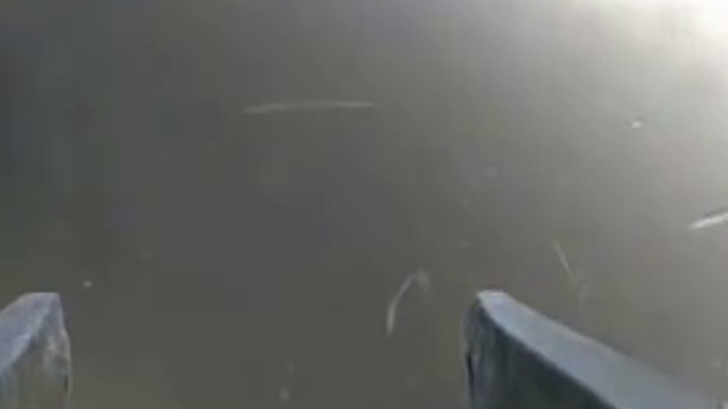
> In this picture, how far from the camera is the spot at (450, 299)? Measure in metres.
About 0.233 metres.
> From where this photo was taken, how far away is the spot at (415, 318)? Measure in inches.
About 9.0 inches.
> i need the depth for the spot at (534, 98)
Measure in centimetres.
About 26.3 centimetres.
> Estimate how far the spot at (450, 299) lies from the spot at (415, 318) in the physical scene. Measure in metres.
About 0.011 metres.
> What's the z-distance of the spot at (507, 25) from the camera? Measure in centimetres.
About 27.5 centimetres.
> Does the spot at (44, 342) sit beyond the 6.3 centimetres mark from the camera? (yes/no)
Yes.
